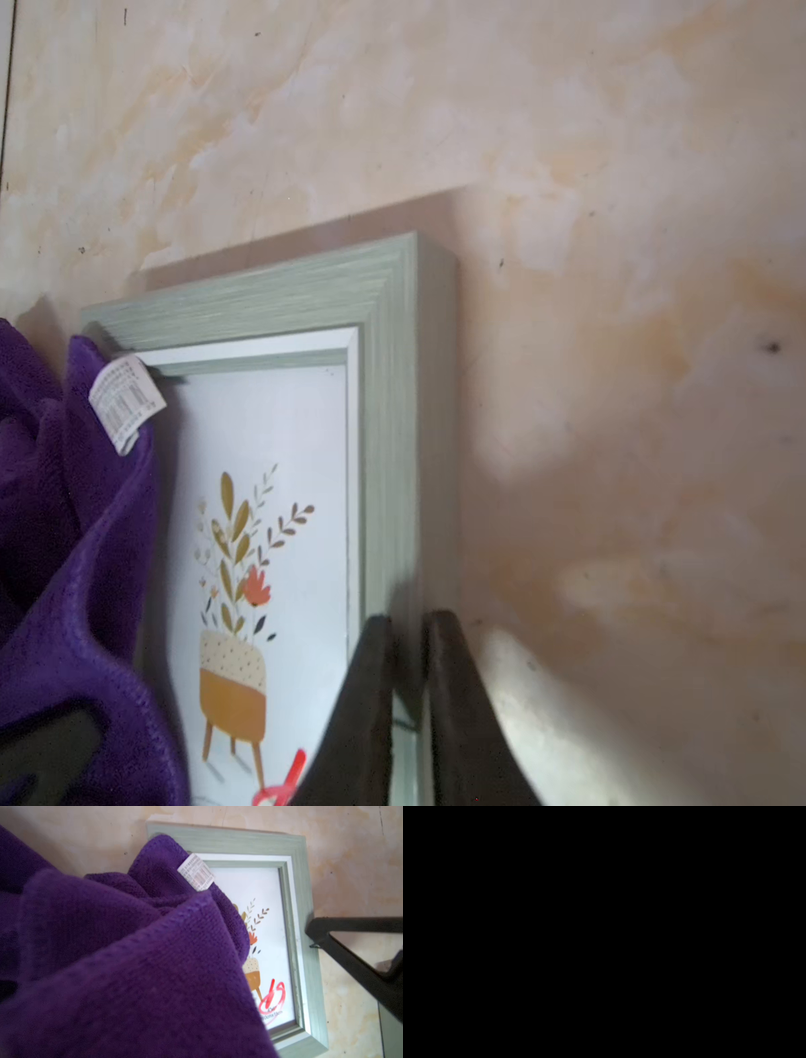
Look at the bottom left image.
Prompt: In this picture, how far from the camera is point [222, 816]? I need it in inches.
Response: 5.1 in.

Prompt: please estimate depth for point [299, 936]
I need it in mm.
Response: 145 mm.

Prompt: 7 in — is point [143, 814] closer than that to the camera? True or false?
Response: True.

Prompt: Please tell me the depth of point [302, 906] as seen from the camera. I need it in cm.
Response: 14.8 cm.

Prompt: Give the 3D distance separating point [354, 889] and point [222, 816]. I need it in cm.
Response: 18.4 cm.

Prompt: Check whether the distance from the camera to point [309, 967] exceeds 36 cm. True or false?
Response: False.

